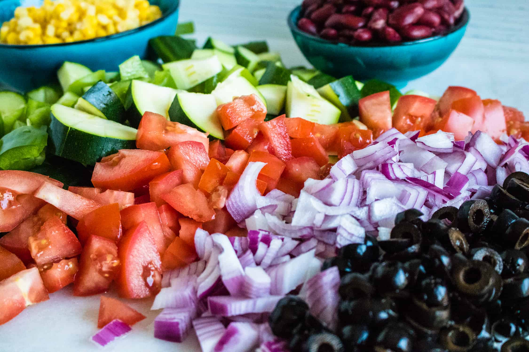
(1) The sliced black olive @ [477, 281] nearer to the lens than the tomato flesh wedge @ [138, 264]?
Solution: yes
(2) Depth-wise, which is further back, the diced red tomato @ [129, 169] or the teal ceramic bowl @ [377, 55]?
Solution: teal ceramic bowl
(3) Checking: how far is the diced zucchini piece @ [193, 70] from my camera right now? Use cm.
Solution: 32
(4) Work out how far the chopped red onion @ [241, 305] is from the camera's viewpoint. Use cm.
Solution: 21
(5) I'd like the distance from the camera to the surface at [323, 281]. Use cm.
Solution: 21
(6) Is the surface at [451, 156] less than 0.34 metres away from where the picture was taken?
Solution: yes
